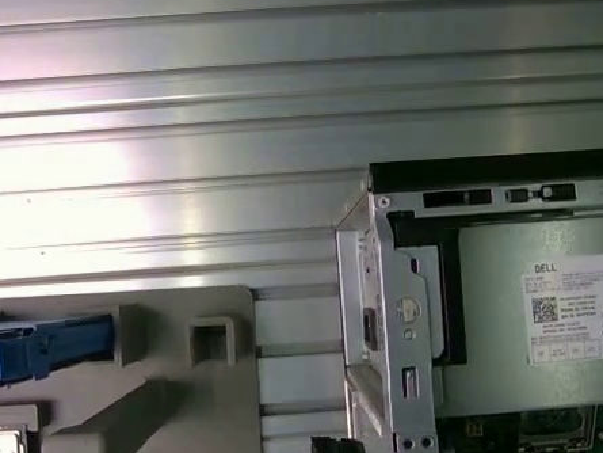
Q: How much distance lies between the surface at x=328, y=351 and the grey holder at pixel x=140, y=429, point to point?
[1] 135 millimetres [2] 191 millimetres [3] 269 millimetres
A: [1]
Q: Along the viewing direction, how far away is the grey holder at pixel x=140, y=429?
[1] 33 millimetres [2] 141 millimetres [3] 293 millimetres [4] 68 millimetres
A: [3]
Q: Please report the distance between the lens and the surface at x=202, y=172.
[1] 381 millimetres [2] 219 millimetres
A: [1]
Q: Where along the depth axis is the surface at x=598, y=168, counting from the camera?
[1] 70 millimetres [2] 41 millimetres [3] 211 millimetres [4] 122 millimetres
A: [3]
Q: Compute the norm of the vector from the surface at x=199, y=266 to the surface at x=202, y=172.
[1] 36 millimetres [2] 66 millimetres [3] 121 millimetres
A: [2]
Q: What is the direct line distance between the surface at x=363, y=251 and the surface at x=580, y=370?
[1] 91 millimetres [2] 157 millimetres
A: [2]
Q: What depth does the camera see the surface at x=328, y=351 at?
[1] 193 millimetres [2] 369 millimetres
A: [2]
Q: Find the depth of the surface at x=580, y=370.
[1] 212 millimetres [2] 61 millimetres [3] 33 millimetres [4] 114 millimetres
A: [1]
